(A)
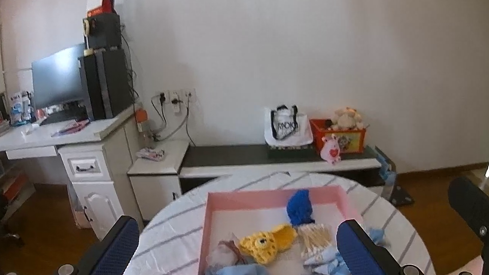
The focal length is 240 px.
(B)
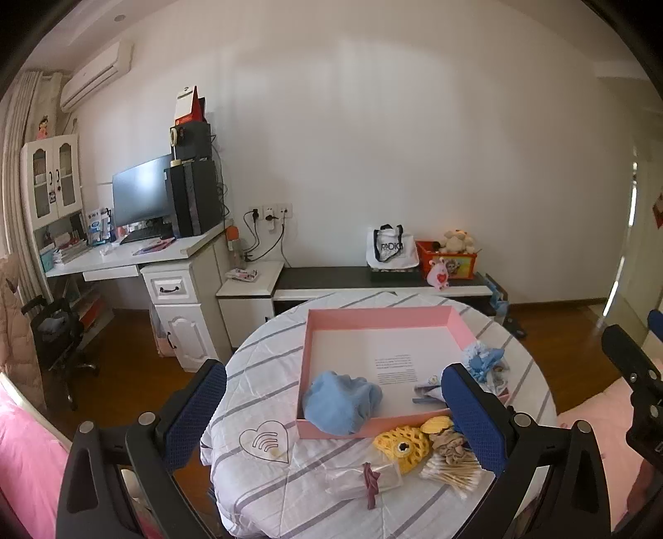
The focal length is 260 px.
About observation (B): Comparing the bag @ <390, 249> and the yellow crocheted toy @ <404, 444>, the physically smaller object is the yellow crocheted toy.
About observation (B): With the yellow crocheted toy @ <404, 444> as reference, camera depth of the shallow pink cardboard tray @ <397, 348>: farther.
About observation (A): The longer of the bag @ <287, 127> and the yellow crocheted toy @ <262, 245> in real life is the bag.
